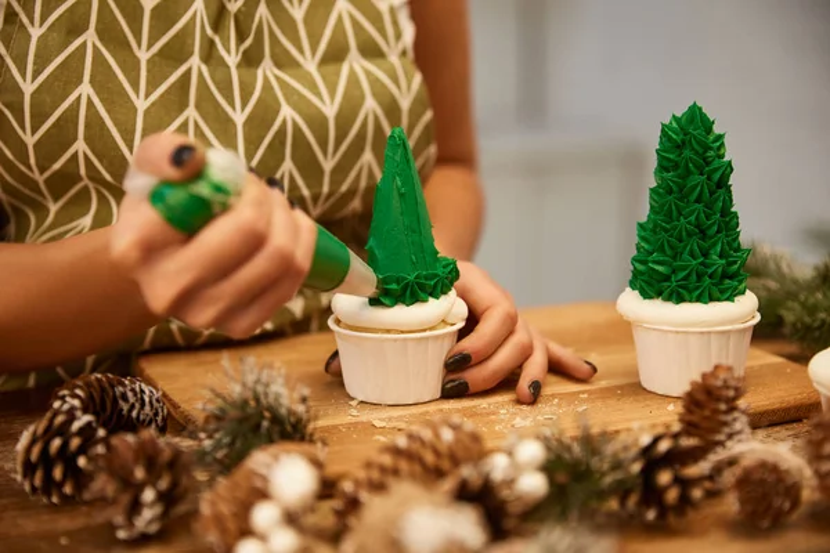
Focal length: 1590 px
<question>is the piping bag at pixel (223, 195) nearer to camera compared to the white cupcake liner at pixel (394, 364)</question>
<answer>Yes</answer>
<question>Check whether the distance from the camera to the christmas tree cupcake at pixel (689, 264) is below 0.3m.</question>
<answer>No</answer>
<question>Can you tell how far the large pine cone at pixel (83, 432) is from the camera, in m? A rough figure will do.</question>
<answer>0.71m from the camera.</answer>
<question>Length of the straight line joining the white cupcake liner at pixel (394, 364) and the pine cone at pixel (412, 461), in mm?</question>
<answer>Approximately 181mm.</answer>
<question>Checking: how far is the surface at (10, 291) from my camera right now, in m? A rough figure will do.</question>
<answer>That's 0.83m.</answer>
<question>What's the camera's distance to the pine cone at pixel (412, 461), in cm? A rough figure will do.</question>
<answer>Somewhere near 66cm.</answer>
